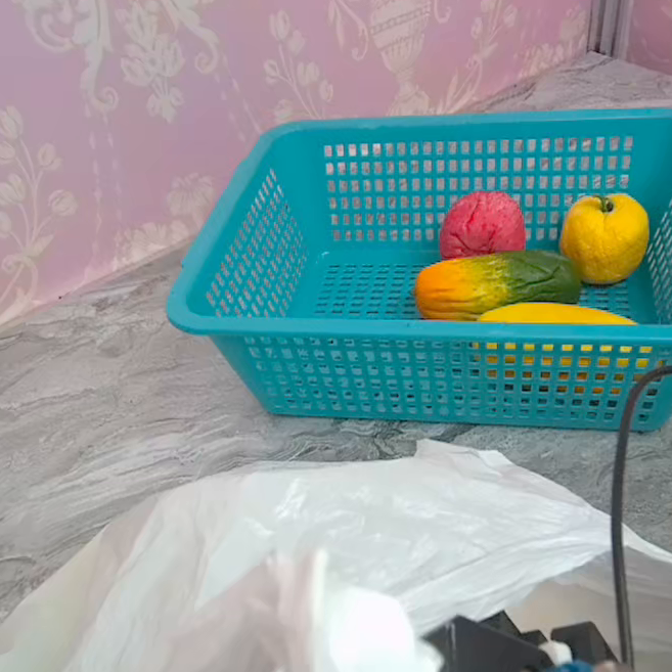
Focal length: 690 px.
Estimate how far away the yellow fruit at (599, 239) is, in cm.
50.8
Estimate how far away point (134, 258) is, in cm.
69.4
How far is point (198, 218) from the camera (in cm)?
71.5
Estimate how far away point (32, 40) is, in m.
0.55
